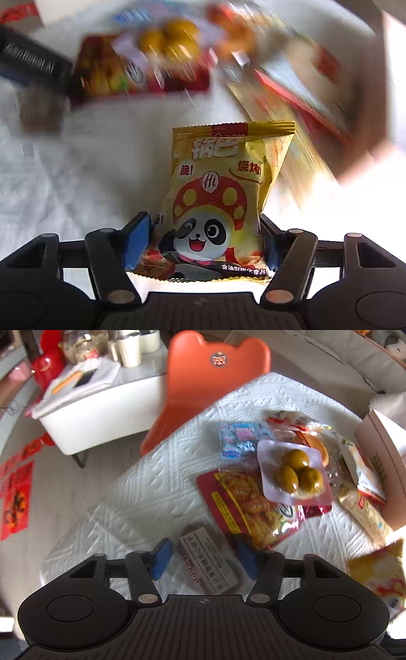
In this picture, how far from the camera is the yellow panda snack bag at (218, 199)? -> ~111 mm
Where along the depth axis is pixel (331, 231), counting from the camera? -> ~171 mm
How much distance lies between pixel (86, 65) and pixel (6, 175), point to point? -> ~116 mm
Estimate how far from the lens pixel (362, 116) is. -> ~183 mm
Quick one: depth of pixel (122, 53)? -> ~199 mm
